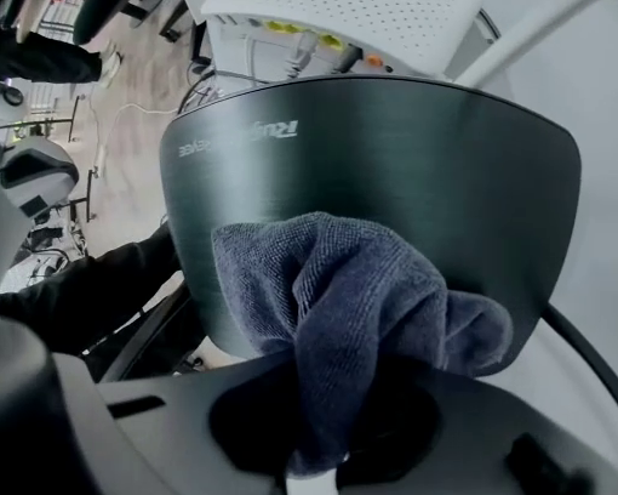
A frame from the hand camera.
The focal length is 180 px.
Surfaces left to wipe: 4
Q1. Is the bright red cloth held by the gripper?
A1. The cloth at the gripper is dark blue-grey, not bright red.

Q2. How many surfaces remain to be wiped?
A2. 4 surfaces

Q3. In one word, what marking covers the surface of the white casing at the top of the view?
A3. Dots

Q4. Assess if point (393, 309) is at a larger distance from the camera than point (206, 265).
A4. no

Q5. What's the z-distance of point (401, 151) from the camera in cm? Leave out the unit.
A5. 6.5

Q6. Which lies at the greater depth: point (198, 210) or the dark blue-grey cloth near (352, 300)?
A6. point (198, 210)

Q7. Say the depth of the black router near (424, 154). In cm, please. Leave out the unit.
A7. 6.3

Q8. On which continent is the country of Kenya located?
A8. Africa

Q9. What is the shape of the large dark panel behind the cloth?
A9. It is a broad panel with rounded corners that narrows towards the bottom of the view.

